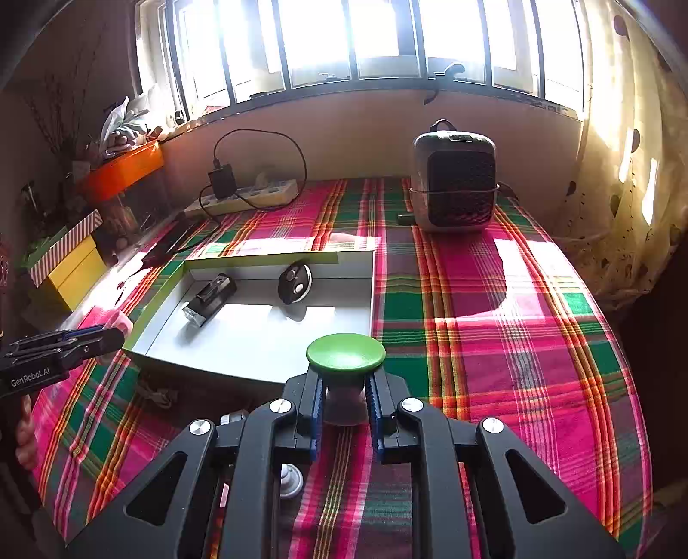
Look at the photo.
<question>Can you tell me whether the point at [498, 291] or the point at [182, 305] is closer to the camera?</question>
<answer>The point at [498, 291], I think.</answer>
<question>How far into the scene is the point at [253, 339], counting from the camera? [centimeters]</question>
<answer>Somewhere near 23.6 cm.</answer>
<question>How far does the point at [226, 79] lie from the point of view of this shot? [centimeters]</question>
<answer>Close to 41.9 cm.</answer>
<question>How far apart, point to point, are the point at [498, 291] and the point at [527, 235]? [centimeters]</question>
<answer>I'd say 15.7 cm.</answer>
